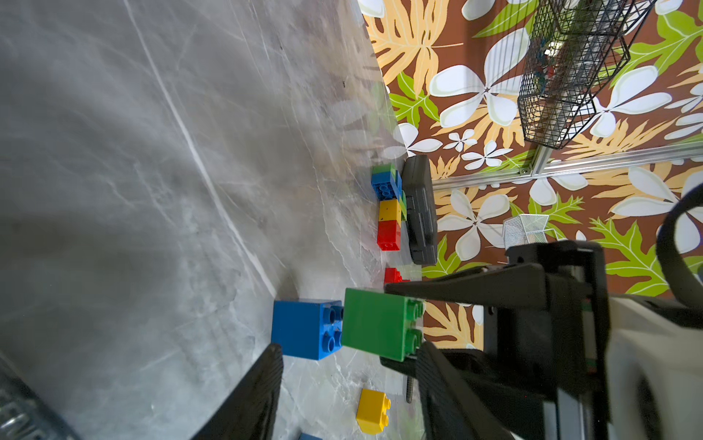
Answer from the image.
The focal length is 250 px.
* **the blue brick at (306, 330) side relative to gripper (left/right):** left
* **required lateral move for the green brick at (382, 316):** right
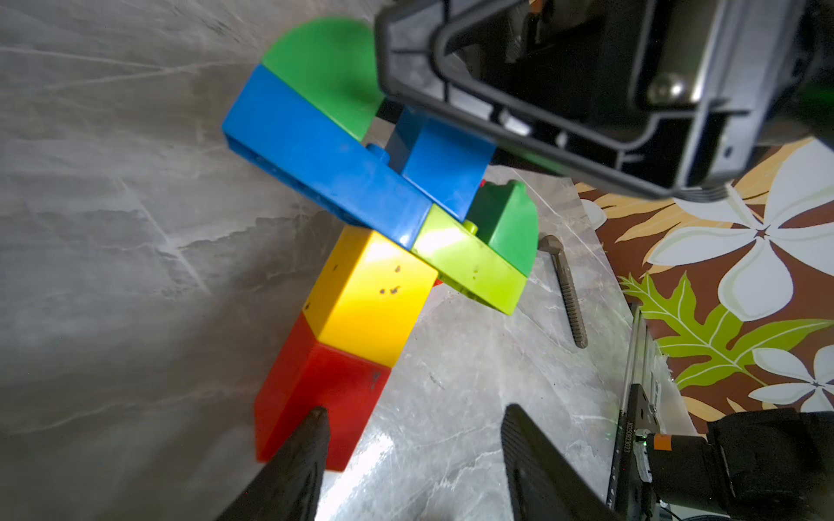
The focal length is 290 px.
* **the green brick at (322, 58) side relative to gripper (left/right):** left
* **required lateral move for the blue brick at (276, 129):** left
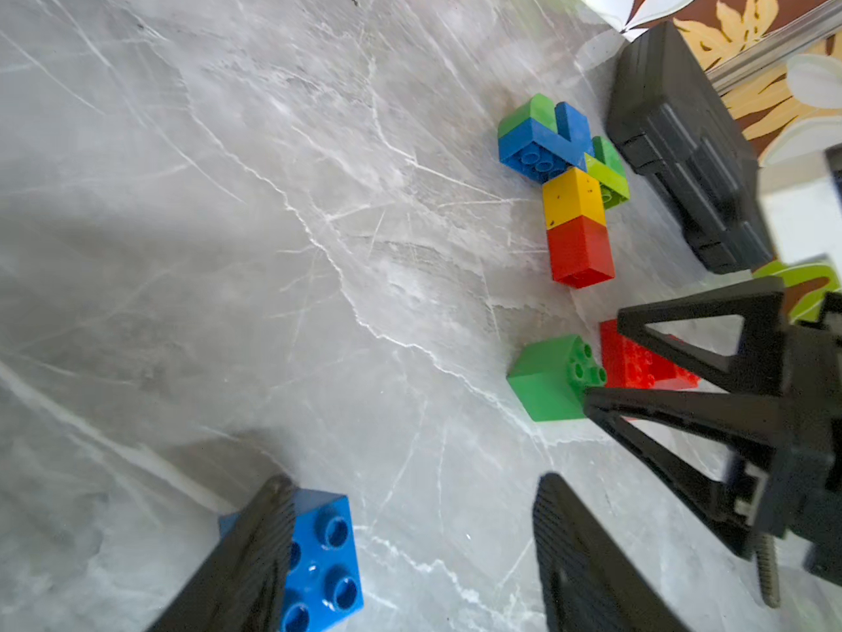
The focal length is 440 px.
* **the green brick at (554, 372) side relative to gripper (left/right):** right
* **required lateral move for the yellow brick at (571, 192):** right
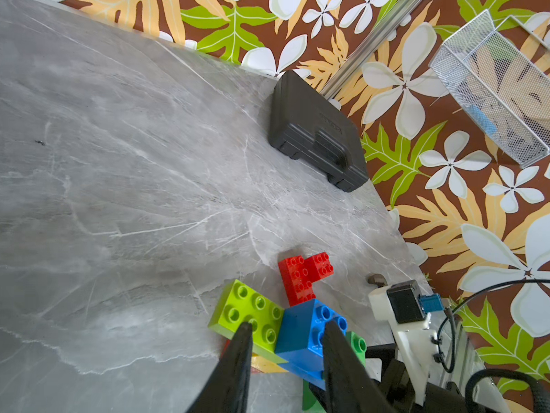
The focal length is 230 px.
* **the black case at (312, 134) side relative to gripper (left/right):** right
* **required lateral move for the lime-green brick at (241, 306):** left
